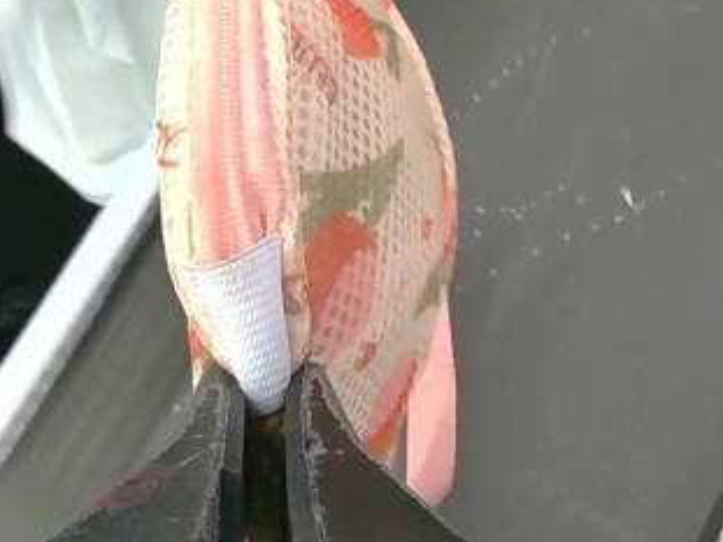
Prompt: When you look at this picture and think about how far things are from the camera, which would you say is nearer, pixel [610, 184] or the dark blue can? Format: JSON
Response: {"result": null}

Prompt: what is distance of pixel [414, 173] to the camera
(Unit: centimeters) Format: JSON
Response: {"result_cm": 19.4}

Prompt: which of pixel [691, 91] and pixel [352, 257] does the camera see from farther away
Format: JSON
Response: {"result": "pixel [691, 91]"}

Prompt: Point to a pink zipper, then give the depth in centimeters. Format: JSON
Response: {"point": [224, 38], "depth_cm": 14.1}

